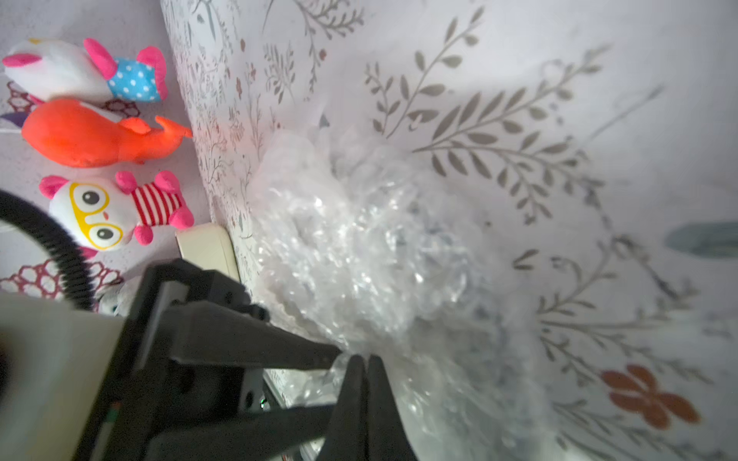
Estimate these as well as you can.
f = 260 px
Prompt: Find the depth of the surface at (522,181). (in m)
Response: 0.072

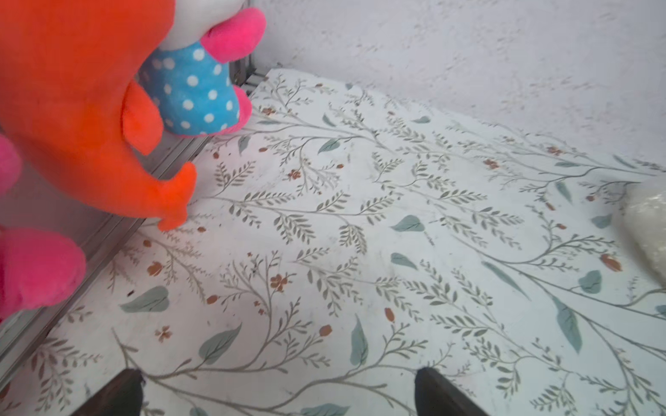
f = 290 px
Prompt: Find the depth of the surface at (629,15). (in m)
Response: 0.329

